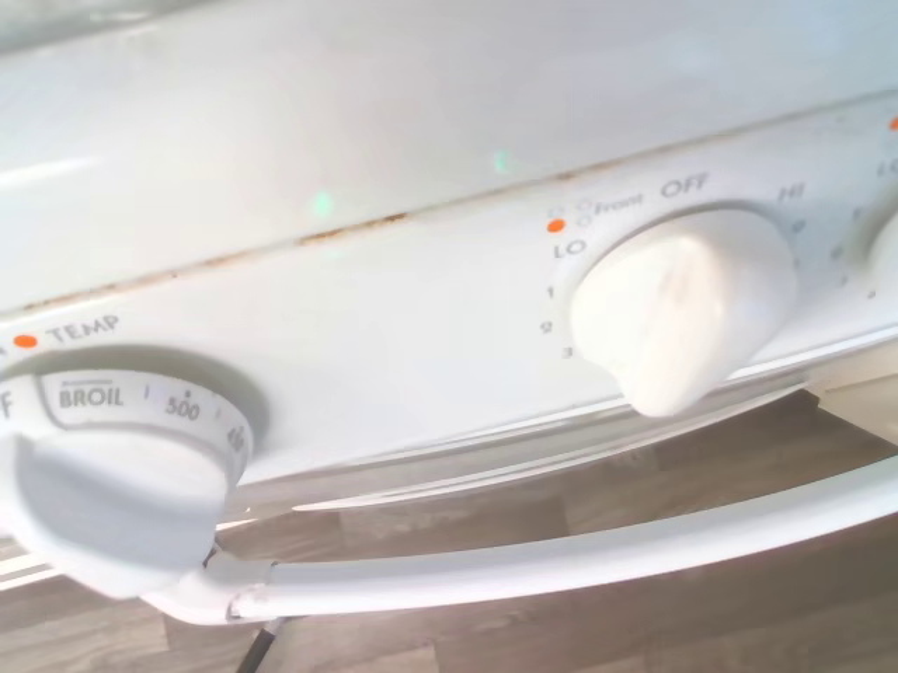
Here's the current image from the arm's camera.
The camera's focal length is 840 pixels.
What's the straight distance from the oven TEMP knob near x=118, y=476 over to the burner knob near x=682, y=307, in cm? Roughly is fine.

12 cm.

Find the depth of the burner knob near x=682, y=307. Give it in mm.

172 mm.

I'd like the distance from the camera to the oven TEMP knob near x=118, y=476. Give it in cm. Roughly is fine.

17 cm.

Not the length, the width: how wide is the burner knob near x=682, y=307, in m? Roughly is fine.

0.05 m.

